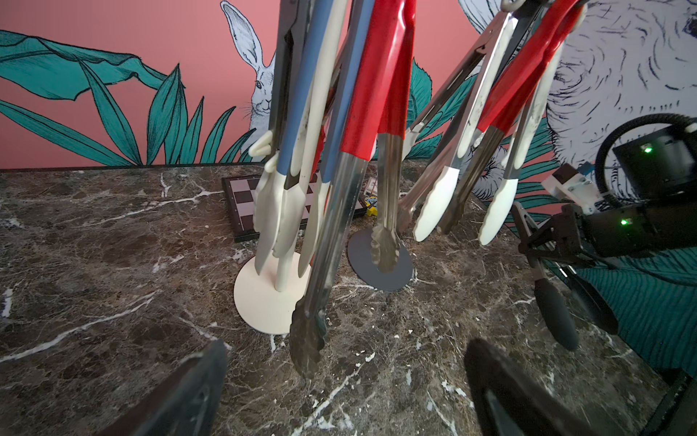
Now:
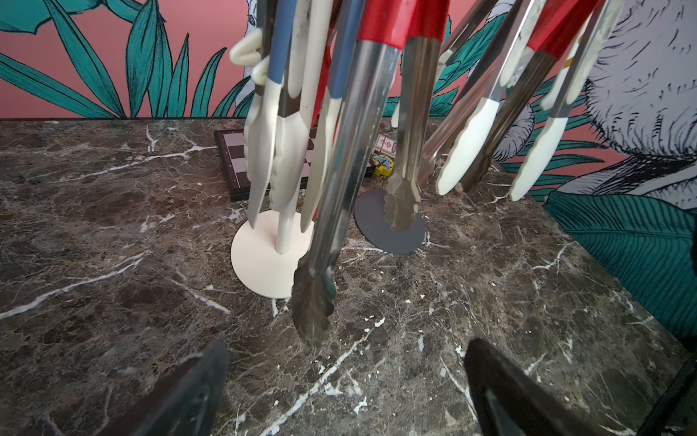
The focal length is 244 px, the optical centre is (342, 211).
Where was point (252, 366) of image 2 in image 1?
[250, 400]
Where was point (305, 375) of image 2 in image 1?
[300, 409]
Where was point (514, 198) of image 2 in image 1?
[483, 242]
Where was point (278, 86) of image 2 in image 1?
[283, 176]
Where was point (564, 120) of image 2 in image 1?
[515, 180]
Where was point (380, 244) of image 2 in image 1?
[370, 282]
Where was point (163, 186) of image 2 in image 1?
[174, 229]
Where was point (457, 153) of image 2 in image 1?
[427, 210]
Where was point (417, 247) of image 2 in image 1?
[405, 284]
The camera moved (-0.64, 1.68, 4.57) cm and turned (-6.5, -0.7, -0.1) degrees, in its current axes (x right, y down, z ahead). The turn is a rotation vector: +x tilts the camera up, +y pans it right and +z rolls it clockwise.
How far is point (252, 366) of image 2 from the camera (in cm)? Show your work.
In image 1: (250, 400)
Lens distortion: small, but non-square pixels can throw off triangulation
Estimated depth ≈ 27.4 cm
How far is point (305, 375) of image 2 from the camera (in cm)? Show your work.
In image 1: (300, 409)
Lens distortion: small, but non-square pixels can throw off triangulation
Estimated depth ≈ 28.1 cm
